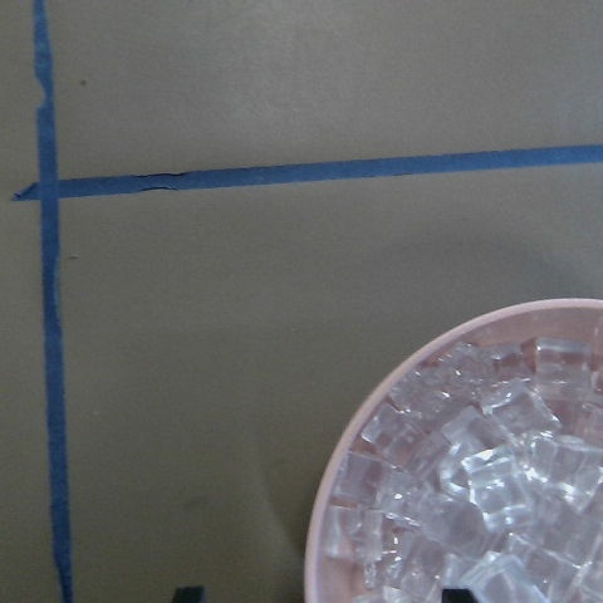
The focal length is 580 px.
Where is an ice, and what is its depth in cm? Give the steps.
Pixel: (515, 407)
Edges: (507, 430), (537, 395)
Size in pixels = sqrt((537 - 507)^2 + (430 - 395)^2) = 46 px
Actual size: about 2.2 cm
Distance = focal length * actual size / size in pixels = 580 * 2.2 / 46 = 27.7 cm
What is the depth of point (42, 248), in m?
0.312
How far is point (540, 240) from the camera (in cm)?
32.3
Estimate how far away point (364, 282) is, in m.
0.318
